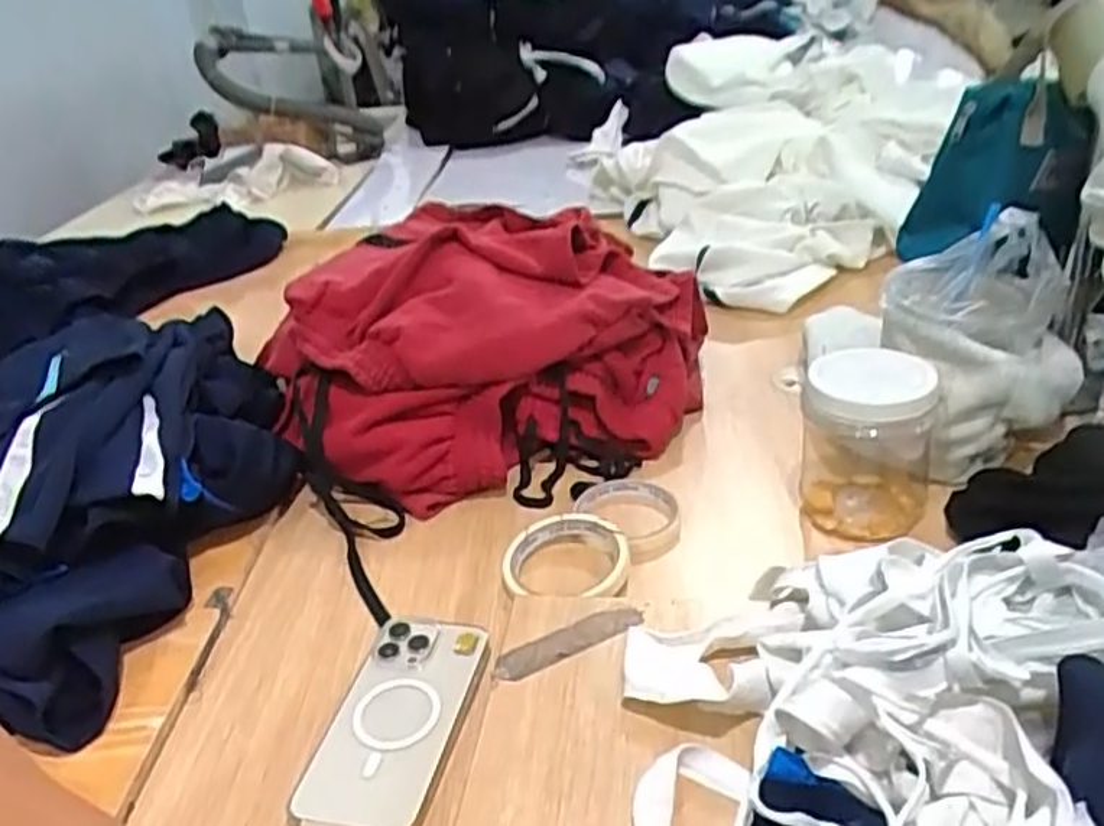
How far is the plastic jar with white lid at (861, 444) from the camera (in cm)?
70.5
